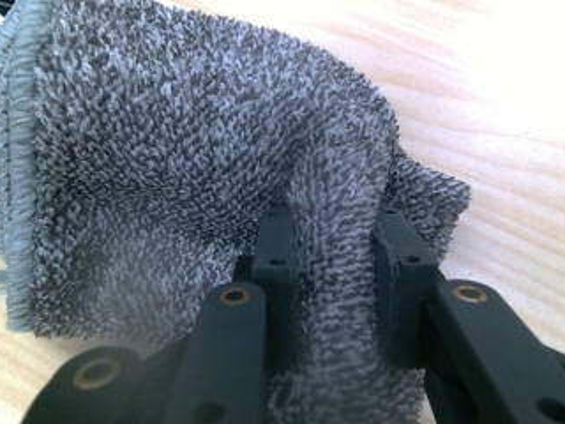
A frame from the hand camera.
Which of the two, pixel [313, 68] or pixel [549, 246], is further from the camera? Pixel [549, 246].
Tell me the distance from the viewpoint to pixel [338, 333]. Use centimetres. Its depth is about 7.7 cm.
camera to pixel [106, 161] distance pls
Use centimetres. I'd estimate 8.7 cm.
From where this photo was taken, how far away is pixel [290, 55] (centimetres)? About 9.2 cm from the camera.
